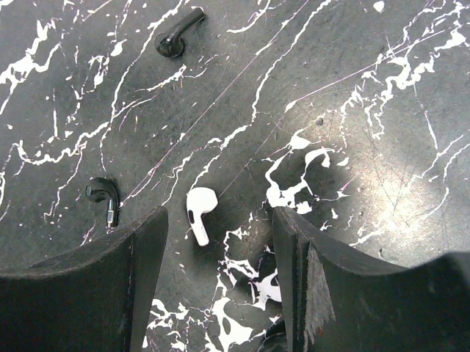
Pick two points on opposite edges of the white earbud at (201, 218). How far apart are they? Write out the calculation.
Real size ≈ 3.3 cm
Opposite edges: (201, 187), (201, 246)
Apparent size = 246 − 187 = 59 px
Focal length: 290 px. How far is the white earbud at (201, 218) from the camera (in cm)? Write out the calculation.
Distance = focal length × real size ÷ apparent size = 290 × 3.3 ÷ 59 = 16.2 cm
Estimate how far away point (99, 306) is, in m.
0.070
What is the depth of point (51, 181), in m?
0.196
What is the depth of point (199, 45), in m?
0.162
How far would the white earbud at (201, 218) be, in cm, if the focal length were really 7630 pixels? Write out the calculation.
Distance = focal length × real size ÷ apparent size = 7630 × 3.3 ÷ 59 = 426.8 cm
